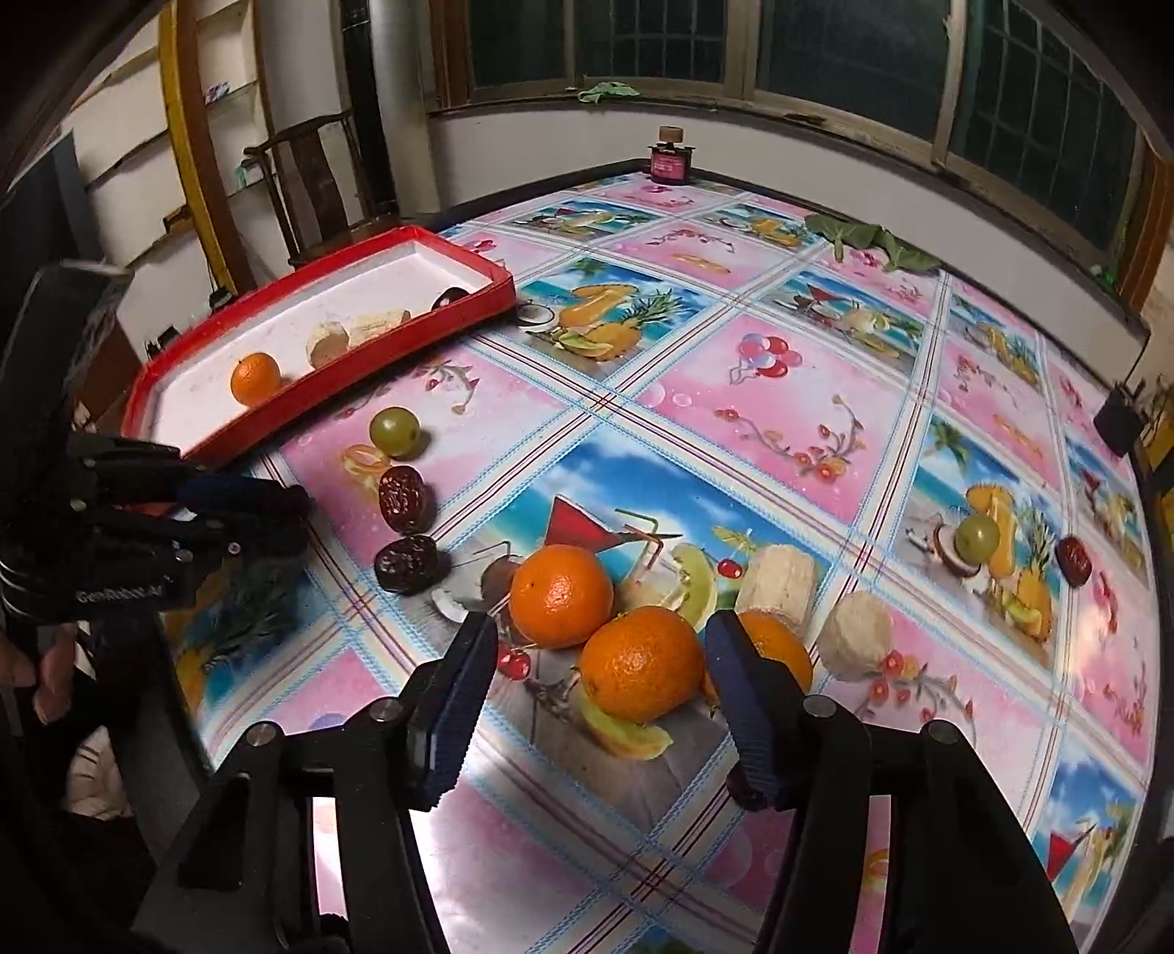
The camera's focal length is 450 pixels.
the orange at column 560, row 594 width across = 3.3 centimeters
